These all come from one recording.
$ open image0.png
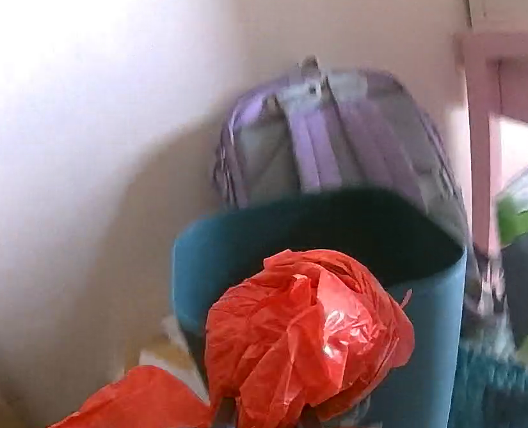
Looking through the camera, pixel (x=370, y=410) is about 33 centimeters away.
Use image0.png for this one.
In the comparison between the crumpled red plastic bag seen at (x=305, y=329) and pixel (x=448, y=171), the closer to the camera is the crumpled red plastic bag seen at (x=305, y=329).
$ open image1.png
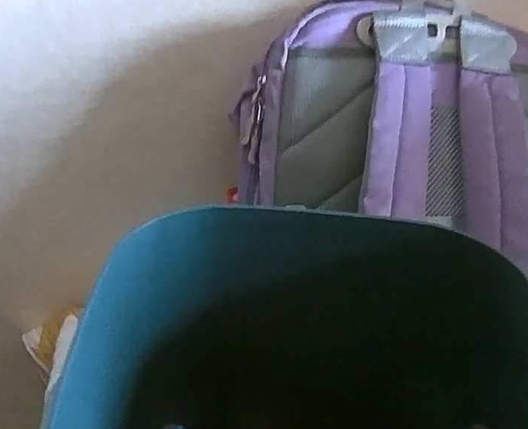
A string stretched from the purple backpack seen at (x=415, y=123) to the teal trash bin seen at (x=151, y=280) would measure 27 centimeters.
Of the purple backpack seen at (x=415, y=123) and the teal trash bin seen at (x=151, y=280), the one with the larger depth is the purple backpack.
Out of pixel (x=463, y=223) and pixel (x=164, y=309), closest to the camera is pixel (x=164, y=309).
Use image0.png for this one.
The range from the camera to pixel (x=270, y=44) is 72 centimeters.
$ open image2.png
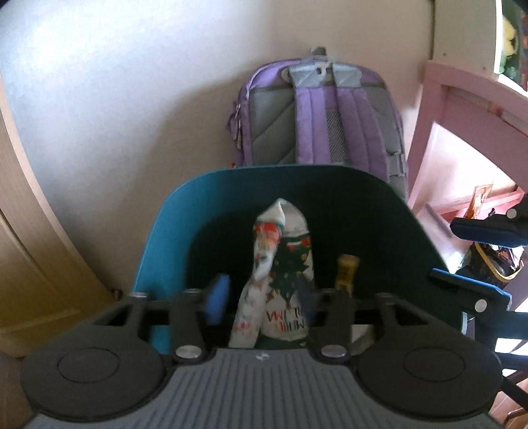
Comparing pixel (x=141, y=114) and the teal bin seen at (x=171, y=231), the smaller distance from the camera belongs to the teal bin seen at (x=171, y=231).
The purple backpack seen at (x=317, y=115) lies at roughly 38 centimeters from the camera.
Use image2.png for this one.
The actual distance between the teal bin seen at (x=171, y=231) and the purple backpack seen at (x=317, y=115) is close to 30 centimeters.
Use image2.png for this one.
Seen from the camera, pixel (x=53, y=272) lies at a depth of 49 centimeters.
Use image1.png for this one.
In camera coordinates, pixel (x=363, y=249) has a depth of 33 centimeters.
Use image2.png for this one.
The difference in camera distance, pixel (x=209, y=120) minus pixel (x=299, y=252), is 19 centimeters.
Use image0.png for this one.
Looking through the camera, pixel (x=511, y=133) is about 89 centimeters away.
